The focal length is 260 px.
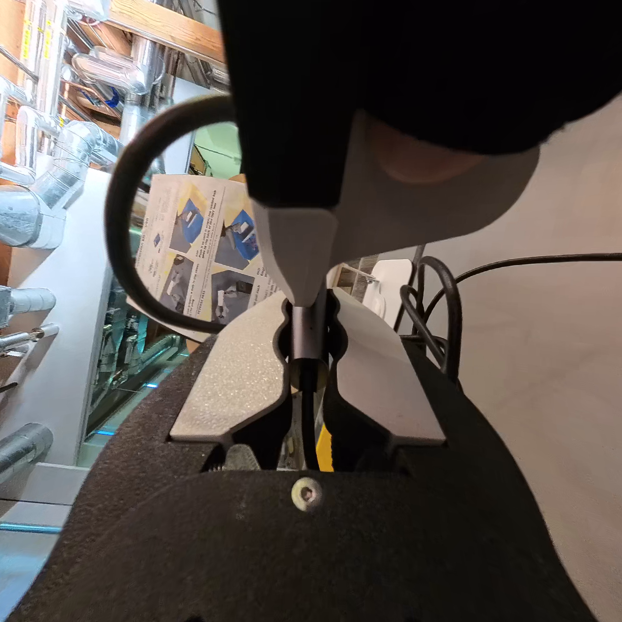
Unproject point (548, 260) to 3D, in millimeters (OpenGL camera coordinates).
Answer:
(202, 43, -221)

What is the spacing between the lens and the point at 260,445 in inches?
2.78

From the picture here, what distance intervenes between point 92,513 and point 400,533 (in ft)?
0.187

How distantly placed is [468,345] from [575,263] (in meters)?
0.116

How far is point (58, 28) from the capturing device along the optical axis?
191.8 cm

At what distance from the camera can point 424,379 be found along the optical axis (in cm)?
7.9

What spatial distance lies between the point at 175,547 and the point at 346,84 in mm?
72

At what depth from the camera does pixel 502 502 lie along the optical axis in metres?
0.052

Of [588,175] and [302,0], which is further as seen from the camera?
[588,175]

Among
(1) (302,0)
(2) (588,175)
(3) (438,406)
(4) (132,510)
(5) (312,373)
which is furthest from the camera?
(2) (588,175)

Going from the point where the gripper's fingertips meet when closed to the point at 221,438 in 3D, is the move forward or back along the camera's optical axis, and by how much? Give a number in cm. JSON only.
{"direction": "back", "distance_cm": 8.2}

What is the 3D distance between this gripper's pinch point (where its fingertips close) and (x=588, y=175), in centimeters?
25.7

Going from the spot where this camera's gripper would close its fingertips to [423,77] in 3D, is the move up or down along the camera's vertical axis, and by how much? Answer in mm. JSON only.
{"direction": "up", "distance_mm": 20}

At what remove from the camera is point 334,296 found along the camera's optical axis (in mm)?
118

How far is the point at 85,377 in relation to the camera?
2561 millimetres

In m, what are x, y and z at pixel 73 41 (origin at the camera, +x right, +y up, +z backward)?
(-2.244, 2.541, -2.465)

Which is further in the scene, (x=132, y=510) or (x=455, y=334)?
(x=455, y=334)

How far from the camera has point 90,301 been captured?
2463 mm

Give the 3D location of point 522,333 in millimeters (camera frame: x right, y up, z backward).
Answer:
(187, -20, -231)

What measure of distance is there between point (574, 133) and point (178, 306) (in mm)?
557

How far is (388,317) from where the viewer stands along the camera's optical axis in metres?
0.462

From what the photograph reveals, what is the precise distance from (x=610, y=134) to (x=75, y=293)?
3.293m

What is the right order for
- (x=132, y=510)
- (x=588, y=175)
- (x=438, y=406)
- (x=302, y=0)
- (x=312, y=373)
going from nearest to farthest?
1. (x=302, y=0)
2. (x=132, y=510)
3. (x=438, y=406)
4. (x=312, y=373)
5. (x=588, y=175)

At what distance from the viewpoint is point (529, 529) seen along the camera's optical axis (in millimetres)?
49

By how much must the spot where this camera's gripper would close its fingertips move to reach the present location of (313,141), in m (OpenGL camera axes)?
(0.001, 0.015, 0.107)

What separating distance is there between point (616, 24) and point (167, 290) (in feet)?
1.833

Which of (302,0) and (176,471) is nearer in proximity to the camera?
(302,0)
